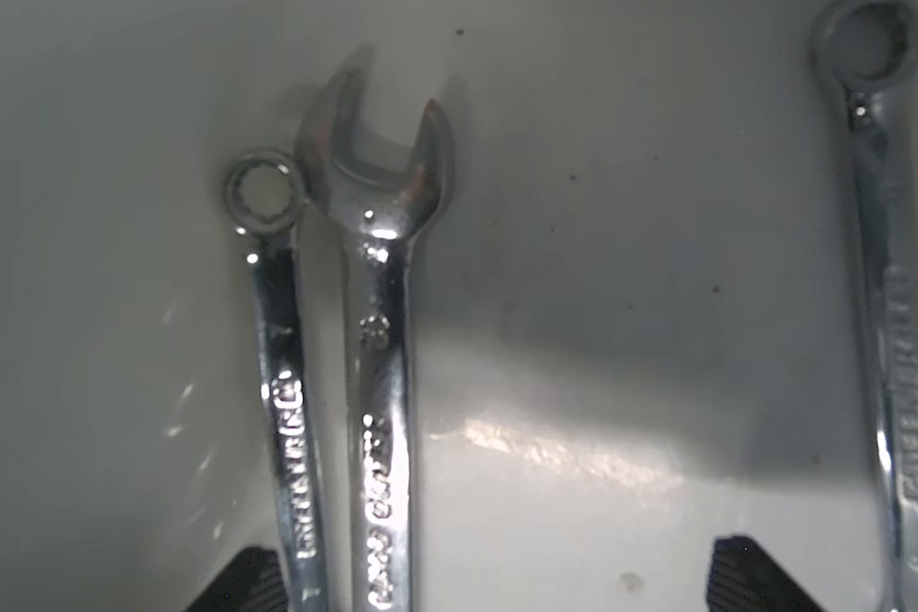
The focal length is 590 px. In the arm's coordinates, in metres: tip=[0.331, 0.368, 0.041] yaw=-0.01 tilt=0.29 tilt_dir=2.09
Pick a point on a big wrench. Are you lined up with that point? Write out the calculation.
Big wrench: at (383, 376)
Where the gripper would land: (496, 474)
Offset right in the image ≈ -0.022 m
Offset up in the image ≈ 0.018 m
Image right, in the arm's axes = (cos(yaw), sin(yaw)) = (cos(-0.01), sin(-0.01)) = (1.000, -0.010)
Image up, in the arm's axes = (-sin(yaw), cos(yaw)) = (0.010, 1.000)
Move = offset right × image right + offset up × image up = -0.022 × (1.000, -0.010) + 0.018 × (0.010, 1.000) = (-0.022, 0.018) m
Target = tip + move = (0.331, 0.368) + (-0.022, 0.018) = (0.309, 0.386) m
Length of the move = √((-0.022)² + 0.018²) = 0.028 m
Lined up (within 0.02 m)? 0.028 ≥ 0.02, so no
